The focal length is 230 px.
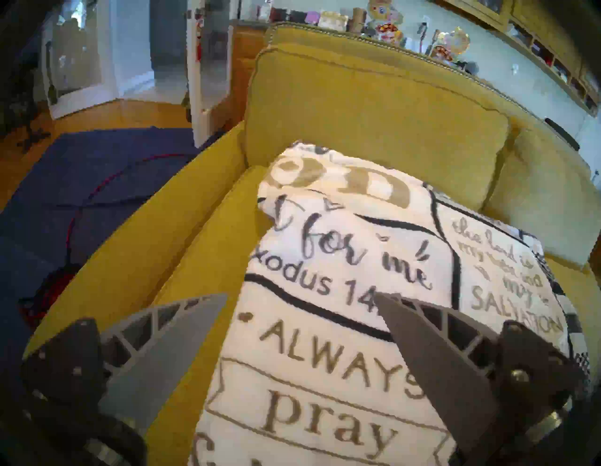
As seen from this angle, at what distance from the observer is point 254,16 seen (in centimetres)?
138.5

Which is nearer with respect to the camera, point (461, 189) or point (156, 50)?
point (461, 189)

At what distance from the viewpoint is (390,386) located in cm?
19.4

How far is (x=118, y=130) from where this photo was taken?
1.720 metres

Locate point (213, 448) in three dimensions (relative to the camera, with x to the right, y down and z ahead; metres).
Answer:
(-0.063, 0.157, 0.137)

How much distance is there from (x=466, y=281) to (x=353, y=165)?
285mm

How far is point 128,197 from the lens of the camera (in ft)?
4.081

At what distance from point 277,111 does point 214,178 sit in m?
0.209

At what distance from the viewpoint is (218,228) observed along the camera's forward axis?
350mm

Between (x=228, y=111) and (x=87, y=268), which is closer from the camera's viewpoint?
(x=87, y=268)

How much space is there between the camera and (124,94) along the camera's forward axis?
7.243 ft

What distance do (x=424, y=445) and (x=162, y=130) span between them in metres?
2.352

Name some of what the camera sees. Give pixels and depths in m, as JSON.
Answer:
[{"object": "navy rug", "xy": [81, 183], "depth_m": 1.251}]

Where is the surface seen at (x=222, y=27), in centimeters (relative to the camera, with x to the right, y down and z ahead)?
(-62.0, -164.9, 153.2)

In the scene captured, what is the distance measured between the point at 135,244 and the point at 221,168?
261 mm

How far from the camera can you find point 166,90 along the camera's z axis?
2.395 metres

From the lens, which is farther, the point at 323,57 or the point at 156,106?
the point at 156,106

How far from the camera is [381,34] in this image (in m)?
1.493
